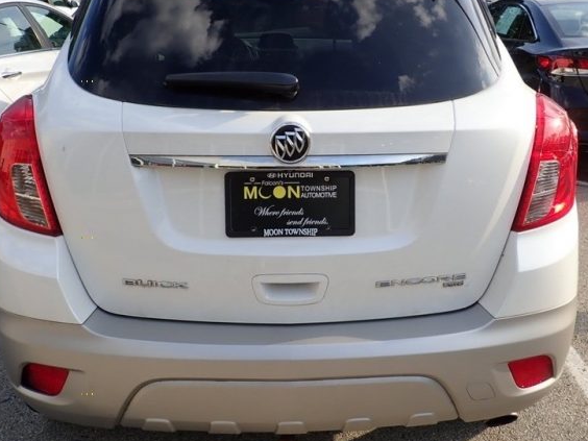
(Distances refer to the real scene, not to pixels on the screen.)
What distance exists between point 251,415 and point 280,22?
4.04ft

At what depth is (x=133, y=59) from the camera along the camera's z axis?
2209mm

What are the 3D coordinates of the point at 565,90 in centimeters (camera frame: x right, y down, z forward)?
(229, -110, 597)

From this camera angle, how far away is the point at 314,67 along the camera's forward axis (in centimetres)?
219

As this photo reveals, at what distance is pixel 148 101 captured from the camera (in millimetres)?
2125

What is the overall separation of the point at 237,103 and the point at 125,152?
36 centimetres

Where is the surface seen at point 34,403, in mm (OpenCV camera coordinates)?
(-830, 586, 2311)

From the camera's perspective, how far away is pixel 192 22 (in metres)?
2.25

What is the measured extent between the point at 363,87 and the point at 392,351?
80 centimetres

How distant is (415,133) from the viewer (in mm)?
2082

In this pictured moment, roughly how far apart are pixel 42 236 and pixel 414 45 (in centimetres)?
132

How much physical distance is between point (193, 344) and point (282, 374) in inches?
10.7

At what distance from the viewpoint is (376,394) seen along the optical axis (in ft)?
7.02

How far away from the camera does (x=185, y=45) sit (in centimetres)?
221

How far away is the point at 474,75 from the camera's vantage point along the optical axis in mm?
2276

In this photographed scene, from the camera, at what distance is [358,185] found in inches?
82.9

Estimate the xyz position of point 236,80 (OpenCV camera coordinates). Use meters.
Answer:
(-0.17, -0.42, 2.10)

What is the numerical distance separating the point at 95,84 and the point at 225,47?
1.39 ft
